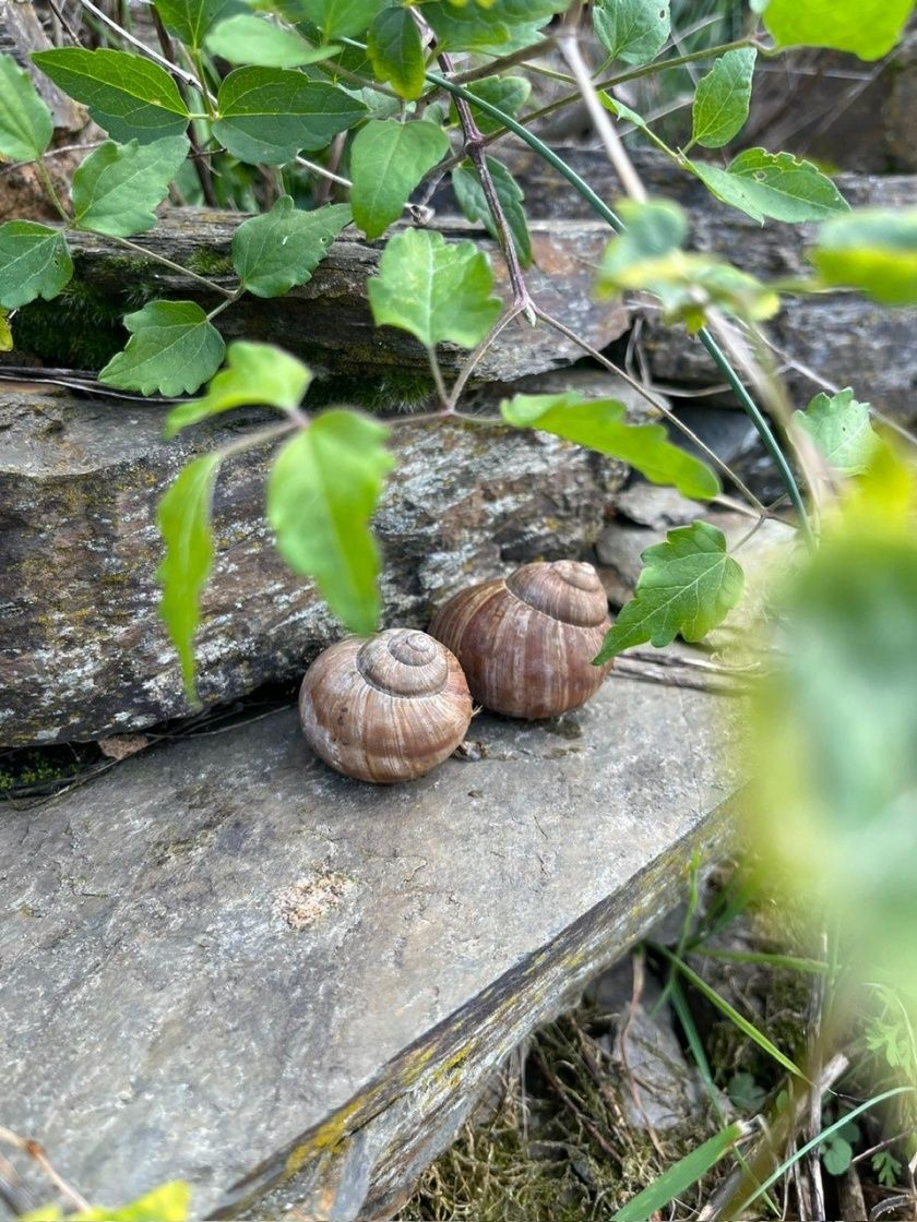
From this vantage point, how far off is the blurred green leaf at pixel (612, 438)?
Approximately 258 millimeters.
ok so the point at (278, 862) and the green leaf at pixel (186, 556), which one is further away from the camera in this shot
The point at (278, 862).
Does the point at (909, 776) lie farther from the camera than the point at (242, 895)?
No.
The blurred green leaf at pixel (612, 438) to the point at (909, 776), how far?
Approximately 94 millimeters.
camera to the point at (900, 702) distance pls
Approximately 193 millimeters.
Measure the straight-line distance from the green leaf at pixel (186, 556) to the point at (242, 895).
Approximately 158 millimeters.
